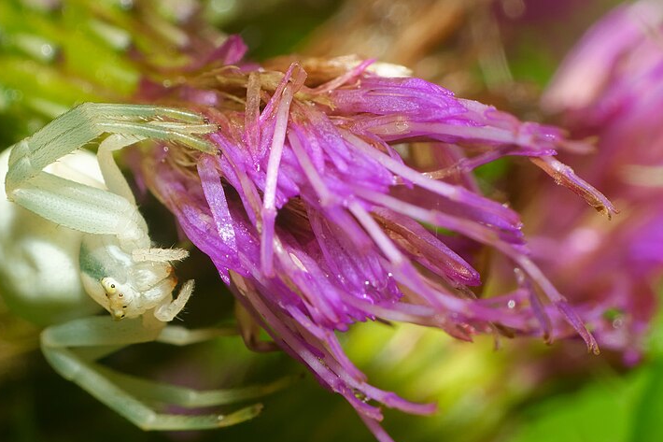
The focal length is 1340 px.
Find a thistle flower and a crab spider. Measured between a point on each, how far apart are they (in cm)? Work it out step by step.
Thistle flower: pixel (358, 212), depth ≈ 4.3 cm
Crab spider: pixel (98, 258), depth ≈ 4.6 cm
Offset in the image plane ≈ 0.9 cm
Depth offset = 4.6 − 4.3 = 0.3 cm
Total distance = √(offset in the image plane² + depth offset²) = √(0.9² + 0.3²) = 0.9 cm
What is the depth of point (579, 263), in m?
0.064
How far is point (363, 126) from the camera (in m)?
0.045
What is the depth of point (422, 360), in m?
0.063
